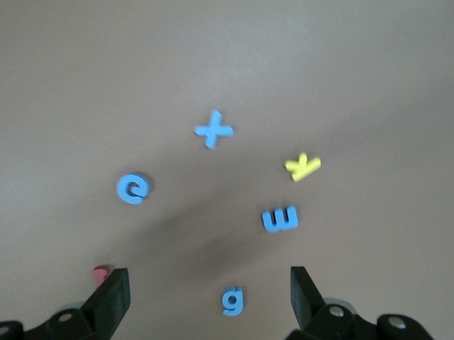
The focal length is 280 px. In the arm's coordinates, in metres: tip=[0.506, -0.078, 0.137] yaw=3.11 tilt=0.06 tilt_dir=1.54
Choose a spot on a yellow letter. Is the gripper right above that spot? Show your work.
Yellow letter: at (303, 166)
Spot straight below the gripper: (217, 204)
Offset right in the image: about 0.091 m
Offset up in the image: about 0.040 m
Image right, in the arm's axes = (cos(yaw), sin(yaw)) = (cos(3.11), sin(3.11)) = (-1.000, 0.032)
Image up, in the arm's axes = (-sin(yaw), cos(yaw)) = (-0.032, -1.000)
Move = offset right * image right + offset up * image up = 0.091 * (-1.000, 0.032) + 0.040 * (-0.032, -1.000) = (-0.092, -0.037) m
Goal = tip + move = (0.506, -0.078) + (-0.092, -0.037) = (0.414, -0.115) m
Distance to move = sqrt((-0.092)^2 + (-0.037)^2) = 0.099 m
Lined up (within 0.02 m)? 0.099 >= 0.02, so no
